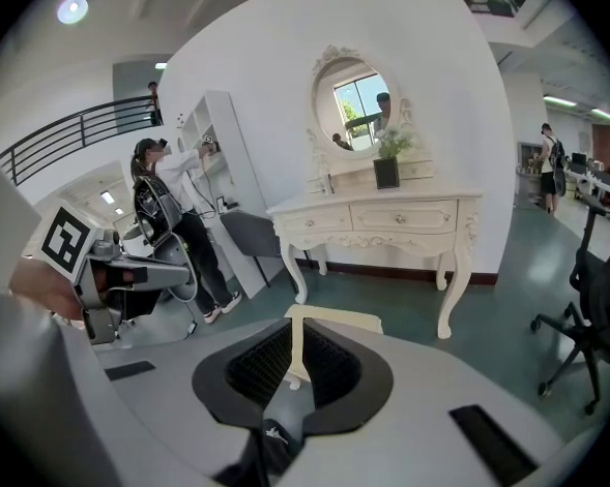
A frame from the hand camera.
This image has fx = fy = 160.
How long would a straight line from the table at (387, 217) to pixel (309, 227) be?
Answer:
36.9 centimeters
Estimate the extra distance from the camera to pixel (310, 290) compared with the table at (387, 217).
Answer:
74.7 centimeters
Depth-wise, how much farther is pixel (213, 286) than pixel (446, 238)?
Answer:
76.1 centimeters
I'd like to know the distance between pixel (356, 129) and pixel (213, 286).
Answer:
157.2 centimeters
